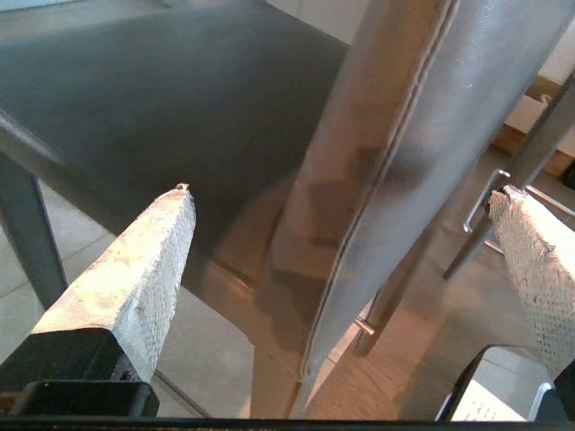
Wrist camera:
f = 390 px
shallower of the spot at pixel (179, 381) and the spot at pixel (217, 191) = spot at pixel (217, 191)
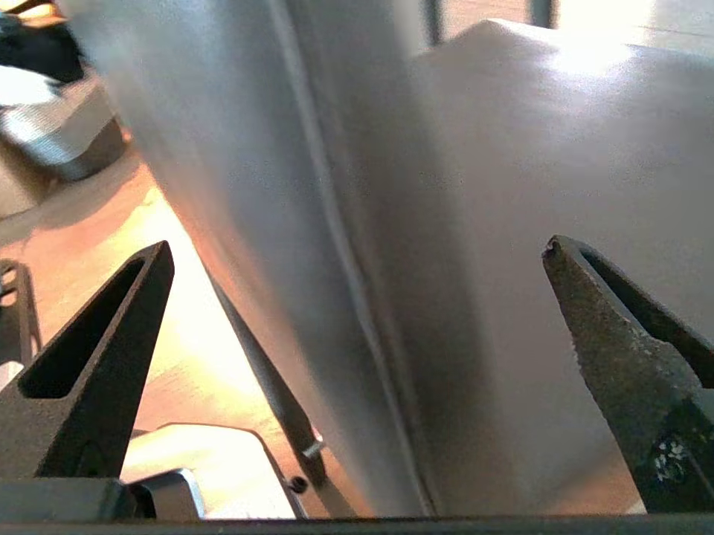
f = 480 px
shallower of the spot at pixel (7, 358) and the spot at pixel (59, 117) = spot at pixel (7, 358)
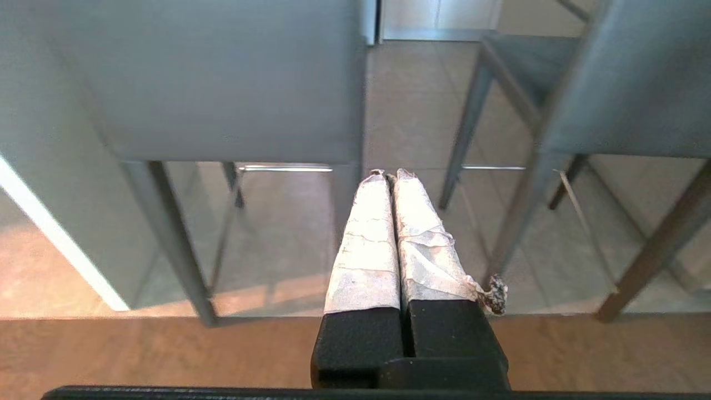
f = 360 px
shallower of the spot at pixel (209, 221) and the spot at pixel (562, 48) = spot at pixel (562, 48)
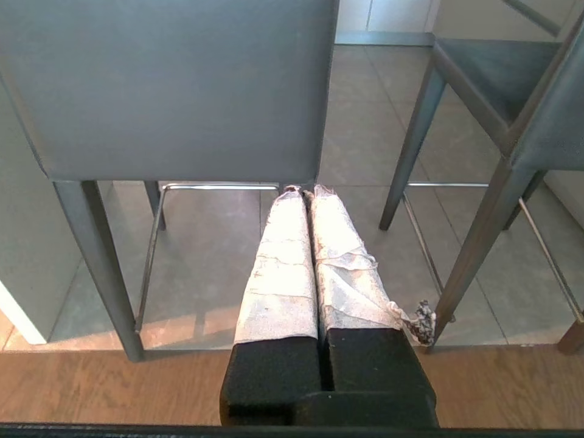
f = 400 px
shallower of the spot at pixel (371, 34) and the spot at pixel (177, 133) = spot at pixel (177, 133)
